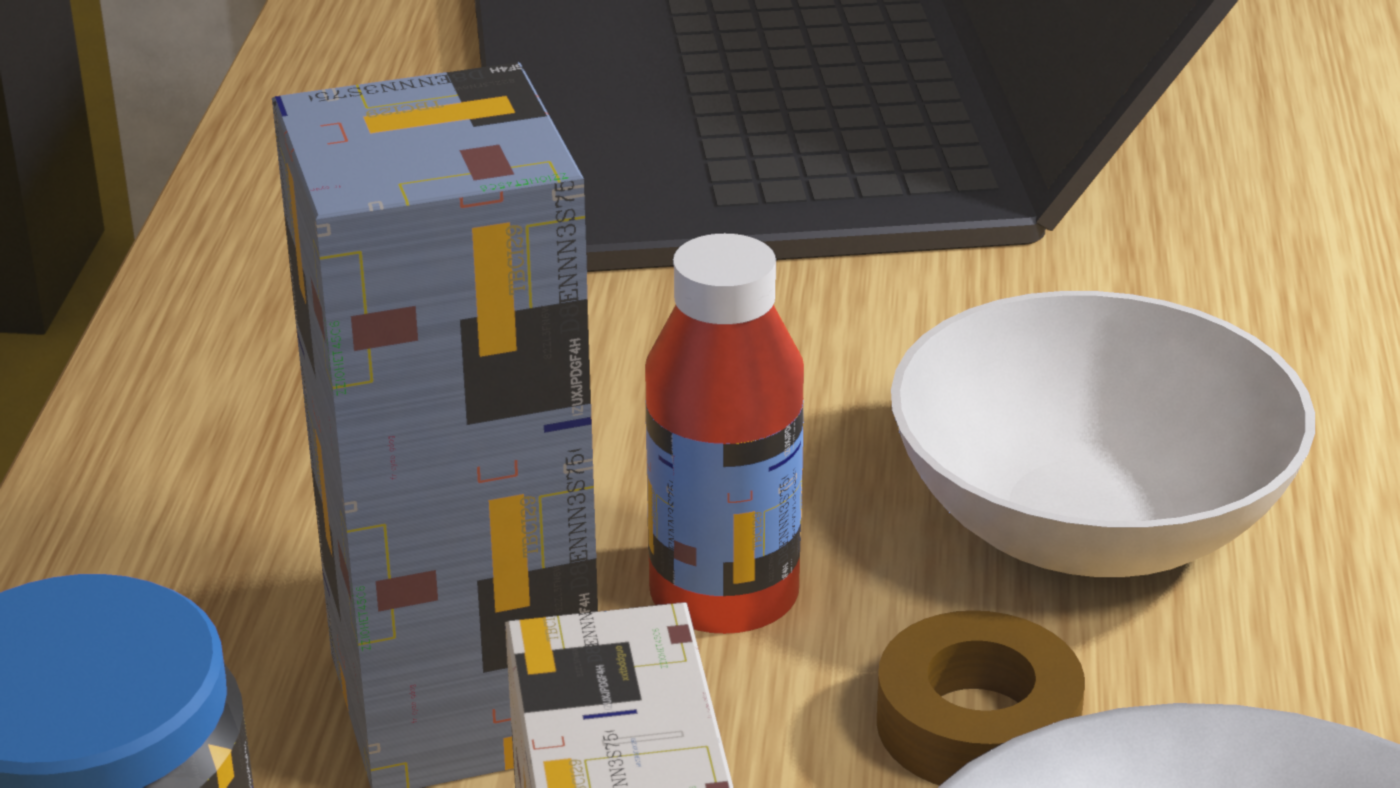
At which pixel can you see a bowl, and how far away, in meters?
(1101,428), 0.899 meters

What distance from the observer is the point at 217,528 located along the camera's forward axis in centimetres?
86.8

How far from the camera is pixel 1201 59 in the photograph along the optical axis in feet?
3.768

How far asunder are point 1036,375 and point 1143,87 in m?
0.145

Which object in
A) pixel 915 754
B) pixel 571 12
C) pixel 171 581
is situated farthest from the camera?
pixel 571 12

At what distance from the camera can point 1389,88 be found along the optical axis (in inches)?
44.28

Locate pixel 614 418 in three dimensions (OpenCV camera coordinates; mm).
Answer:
(-30, 9, 920)

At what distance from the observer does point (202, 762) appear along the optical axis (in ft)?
2.092

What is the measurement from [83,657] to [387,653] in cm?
10.9

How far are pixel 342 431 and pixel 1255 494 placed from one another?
289 millimetres

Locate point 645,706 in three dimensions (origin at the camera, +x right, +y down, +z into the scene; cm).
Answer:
(-1.1, 6.4, 54.1)

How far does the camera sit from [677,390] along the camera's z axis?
0.777 meters

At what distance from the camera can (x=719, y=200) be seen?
102.1 centimetres

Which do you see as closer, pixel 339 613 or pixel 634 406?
pixel 339 613

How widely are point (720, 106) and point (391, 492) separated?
42.1 centimetres

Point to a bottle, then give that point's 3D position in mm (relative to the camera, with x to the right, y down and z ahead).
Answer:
(724, 442), at (7, 14, 780)

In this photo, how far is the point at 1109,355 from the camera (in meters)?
0.902

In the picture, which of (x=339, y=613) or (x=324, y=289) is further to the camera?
(x=339, y=613)

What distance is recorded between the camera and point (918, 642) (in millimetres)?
787
